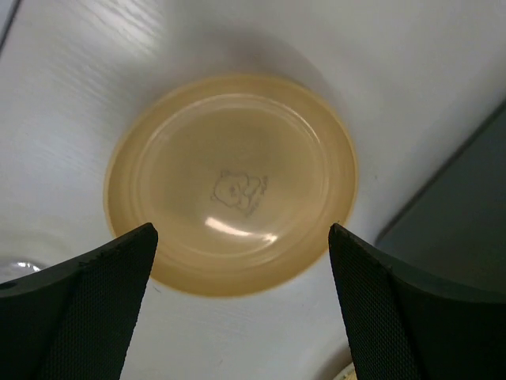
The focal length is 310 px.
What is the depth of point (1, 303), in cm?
5.9
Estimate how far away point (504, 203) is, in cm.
21.9
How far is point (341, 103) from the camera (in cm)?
24.8
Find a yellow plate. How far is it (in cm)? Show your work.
Location: (238, 165)
Opposite edges: (159, 100), (307, 266)
Size in the image = √((307 − 159)² + (266 − 100)²) = 222 px
True size ≈ 19.4 cm
Distance = focal length × true size ÷ size in the image = 310 × 19.4 ÷ 222 = 27.1 cm
